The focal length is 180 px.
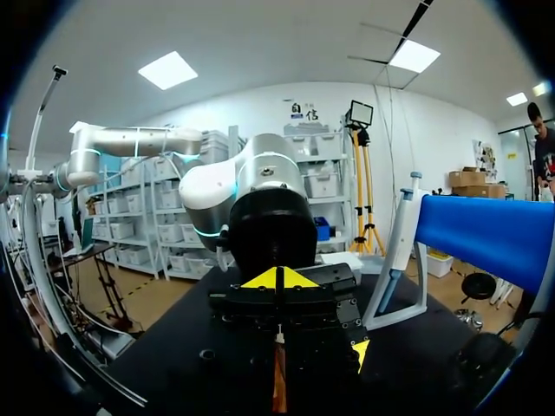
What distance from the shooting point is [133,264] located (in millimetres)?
2051

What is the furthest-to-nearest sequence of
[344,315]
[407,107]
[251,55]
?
1. [407,107]
2. [251,55]
3. [344,315]

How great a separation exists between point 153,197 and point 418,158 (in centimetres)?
378.1

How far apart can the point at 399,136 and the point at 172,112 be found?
3623mm

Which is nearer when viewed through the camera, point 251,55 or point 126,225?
point 251,55

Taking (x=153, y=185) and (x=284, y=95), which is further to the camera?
(x=284, y=95)

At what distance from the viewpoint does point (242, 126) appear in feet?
7.632

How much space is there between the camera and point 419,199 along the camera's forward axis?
0.664 ft

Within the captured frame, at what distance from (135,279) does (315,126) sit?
3343mm

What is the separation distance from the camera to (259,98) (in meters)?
2.286

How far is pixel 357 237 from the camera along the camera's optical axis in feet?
5.354

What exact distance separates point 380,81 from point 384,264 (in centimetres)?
296.0

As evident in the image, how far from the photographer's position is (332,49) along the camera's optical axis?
4.881 feet

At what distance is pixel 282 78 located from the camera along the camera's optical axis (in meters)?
2.120

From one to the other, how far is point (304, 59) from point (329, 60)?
307mm

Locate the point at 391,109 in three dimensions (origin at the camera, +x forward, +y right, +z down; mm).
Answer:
(2161, 1686, -1430)

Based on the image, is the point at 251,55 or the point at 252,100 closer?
the point at 251,55

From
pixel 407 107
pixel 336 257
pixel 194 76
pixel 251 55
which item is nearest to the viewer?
pixel 336 257

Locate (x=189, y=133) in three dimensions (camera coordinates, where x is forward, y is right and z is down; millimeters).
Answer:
(542, -317, -242)

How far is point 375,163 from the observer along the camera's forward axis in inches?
87.20

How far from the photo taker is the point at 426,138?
7.009ft

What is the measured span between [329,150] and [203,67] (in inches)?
71.62

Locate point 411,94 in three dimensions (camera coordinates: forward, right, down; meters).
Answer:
(2.112, 2.218, -1.844)
